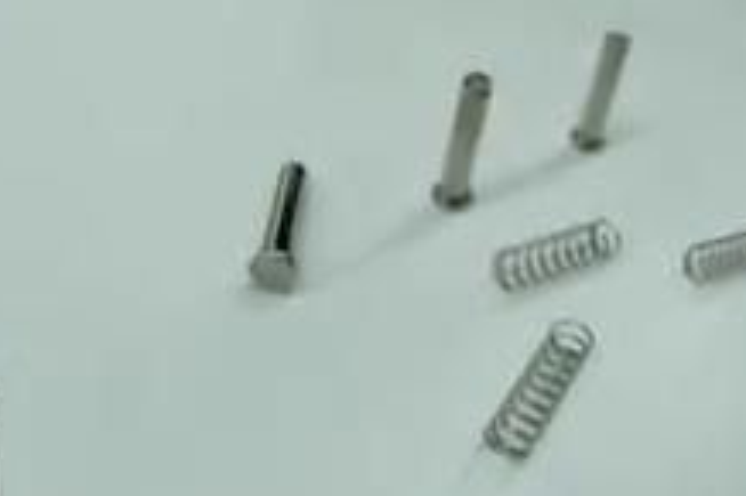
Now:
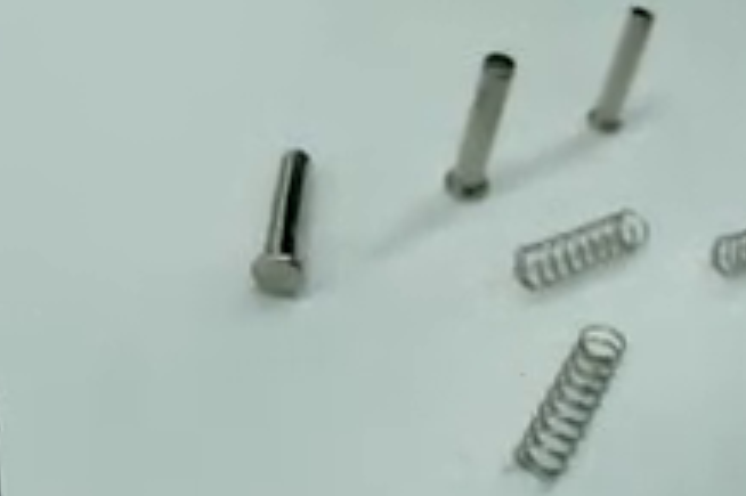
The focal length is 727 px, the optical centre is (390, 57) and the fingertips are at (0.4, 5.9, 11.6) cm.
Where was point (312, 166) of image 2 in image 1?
[308, 177]
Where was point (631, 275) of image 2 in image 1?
[604, 278]
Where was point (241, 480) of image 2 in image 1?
[228, 457]
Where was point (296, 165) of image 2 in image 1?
[293, 176]
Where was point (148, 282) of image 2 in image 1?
[146, 283]
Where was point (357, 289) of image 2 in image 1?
[346, 289]
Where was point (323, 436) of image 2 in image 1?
[307, 417]
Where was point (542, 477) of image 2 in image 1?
[510, 457]
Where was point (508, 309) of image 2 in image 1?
[486, 309]
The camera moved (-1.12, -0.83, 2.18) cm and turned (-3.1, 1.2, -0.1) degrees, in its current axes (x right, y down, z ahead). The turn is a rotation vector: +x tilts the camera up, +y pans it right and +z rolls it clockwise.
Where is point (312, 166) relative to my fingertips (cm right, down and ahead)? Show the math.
Same point in image 1: (308, 177)
Lens distortion: small
Corrected for the turn = (308, 177) rotated by (3.1, -1.2, 0.1) degrees = (293, 137)
Shift in y = 137 - 166 = -29 px
Pixels from centre = 137 - 57 = 80 px
Depth = (focal length · move down - pixels from centre · move ahead) / shift = (727 · (-0.83) - 80 · 2.18) / (-29) = (-603.41 - 174.4) / (-29) = -777.81 / (-29) = 26.8 cm
Right of the camera = (x - centre x) · depth / focal length = (312 - 390) · 26.8 / 727 = -2.9 cm
Down from the camera = (y - centre y) · depth / focal length = (166 - 57) · 26.8 / 727 = 4.0 cm
Offset = (right, down, depth) - fingertips = (-2.9, 4.0, 26.8) - (0.4, 5.9, 11.6) = (-3.3, -1.9, 15.2) cm
Between the fingers? no
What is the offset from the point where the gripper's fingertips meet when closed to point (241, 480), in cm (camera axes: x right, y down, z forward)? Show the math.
Same point in image 1: (228, 457)
Lens distortion: too large to triangulate
Estimated depth ≈ 16.8 cm
Right of the camera ≈ -4.0 cm
Down from the camera ≈ 11.3 cm
Offset = (right, down, depth) - fingertips = (-4.0, 11.3, 16.8) - (0.4, 5.9, 11.6) = (-4.4, 5.4, 5.2) cm
Between the fingers? no
